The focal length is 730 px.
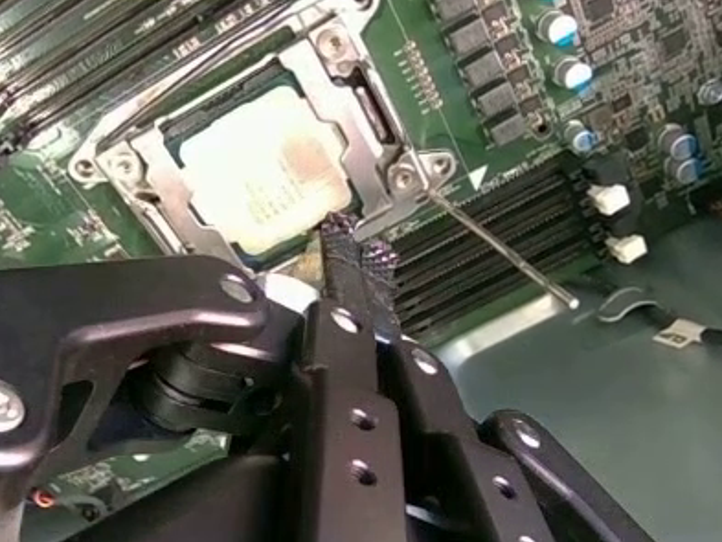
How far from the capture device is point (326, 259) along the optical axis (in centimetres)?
14.9

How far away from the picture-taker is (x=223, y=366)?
106 mm

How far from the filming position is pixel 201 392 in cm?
10.6

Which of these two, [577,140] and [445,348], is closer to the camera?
[577,140]

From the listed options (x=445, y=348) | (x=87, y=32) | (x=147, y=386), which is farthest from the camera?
(x=445, y=348)

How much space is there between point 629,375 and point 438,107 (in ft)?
0.324

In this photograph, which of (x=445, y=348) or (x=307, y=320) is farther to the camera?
(x=445, y=348)

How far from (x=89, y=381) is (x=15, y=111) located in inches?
5.52

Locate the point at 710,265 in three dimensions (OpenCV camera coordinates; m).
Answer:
(0.109, -0.001, 0.242)

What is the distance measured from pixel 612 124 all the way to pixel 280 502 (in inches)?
7.53

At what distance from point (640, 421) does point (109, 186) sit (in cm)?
17.0

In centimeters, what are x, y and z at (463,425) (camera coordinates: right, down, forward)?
(1.6, 2.4, 11.3)

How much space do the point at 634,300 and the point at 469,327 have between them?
0.179 feet

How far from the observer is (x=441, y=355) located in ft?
0.866

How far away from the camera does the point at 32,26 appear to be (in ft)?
0.625

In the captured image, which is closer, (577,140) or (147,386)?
(147,386)

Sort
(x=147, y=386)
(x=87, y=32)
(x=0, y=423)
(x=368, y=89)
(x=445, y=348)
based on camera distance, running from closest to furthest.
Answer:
(x=0, y=423)
(x=147, y=386)
(x=87, y=32)
(x=368, y=89)
(x=445, y=348)

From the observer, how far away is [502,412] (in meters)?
0.123

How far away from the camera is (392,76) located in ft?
0.711

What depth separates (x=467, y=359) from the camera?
0.262 m

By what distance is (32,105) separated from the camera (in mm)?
200

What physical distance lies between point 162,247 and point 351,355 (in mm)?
131

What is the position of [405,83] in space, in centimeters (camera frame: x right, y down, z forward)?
(1.2, -5.4, 21.9)
